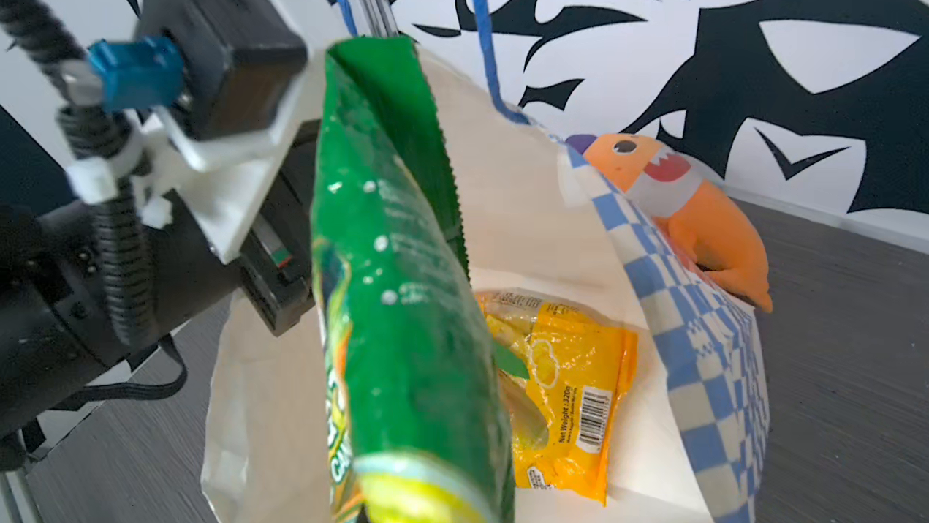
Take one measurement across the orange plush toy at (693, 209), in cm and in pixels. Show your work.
Real size: about 19.0 cm
Edge pixels: (617, 134), (768, 283)
Apparent size = sqrt((768 - 617)^2 + (283 - 134)^2) = 212 px
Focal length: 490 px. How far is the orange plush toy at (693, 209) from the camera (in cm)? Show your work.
Depth = focal length * real size / apparent size = 490 * 19.0 / 212 = 43.9 cm
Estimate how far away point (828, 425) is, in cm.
38.4
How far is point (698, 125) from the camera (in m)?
0.555
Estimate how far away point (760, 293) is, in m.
0.429
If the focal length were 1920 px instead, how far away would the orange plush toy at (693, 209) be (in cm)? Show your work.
Depth = focal length * real size / apparent size = 1920 * 19.0 / 212 = 172.1 cm
